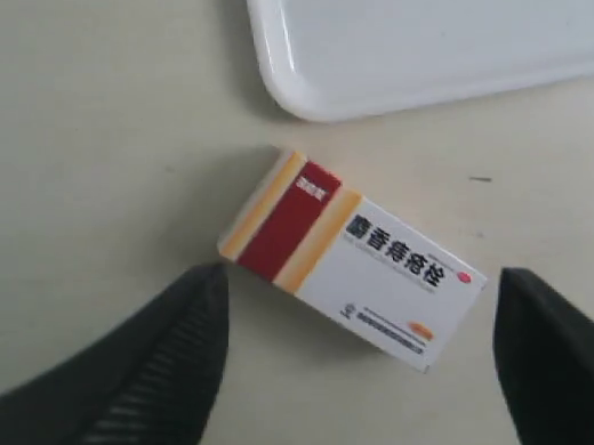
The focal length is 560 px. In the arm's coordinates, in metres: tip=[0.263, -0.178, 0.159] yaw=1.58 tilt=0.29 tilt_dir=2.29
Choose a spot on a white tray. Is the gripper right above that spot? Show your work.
White tray: pixel (384, 10)
Where the gripper would land: (298, 175)
Error right in the picture ≈ 0.049 m
Error up in the picture ≈ 0.078 m
Picture right, in the arm's axes = (cos(yaw), sin(yaw)) = (cos(1.58), sin(1.58)) = (-0.009, 1.000)
Picture up, in the arm's axes = (-sin(yaw), cos(yaw)) = (-1.000, -0.009)
Move = error right × picture right + error up × picture up = 0.049 × (-0.009, 1.000) + 0.078 × (-1.000, -0.009) = (-0.078, 0.048) m
Goal = tip + move = (0.263, -0.178) + (-0.078, 0.048) = (0.185, -0.130) m
Length of the move = √((-0.078)² + 0.048²) = 0.092 m
Lined up (within 0.02 m)? 0.092 ≥ 0.02, so no
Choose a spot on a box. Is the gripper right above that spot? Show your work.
Box: pixel (308, 233)
Where the gripper would land: (298, 175)
Error right in the picture ≈ 0.004 m
Error up in the picture ≈ -0.027 m
Picture right, in the arm's axes = (cos(yaw), sin(yaw)) = (cos(1.58), sin(1.58)) = (-0.009, 1.000)
Picture up, in the arm's axes = (-sin(yaw), cos(yaw)) = (-1.000, -0.009)
Move = error right × picture right + error up × picture up = 0.004 × (-0.009, 1.000) + (-0.027) × (-1.000, -0.009) = (0.027, 0.004) m
Goal = tip + move = (0.263, -0.178) + (0.027, 0.004) = (0.290, -0.174) m
Length of the move = √(0.027² + 0.004²) = 0.027 m
Lined up (within 0.02 m)? 0.027 ≥ 0.02, so no
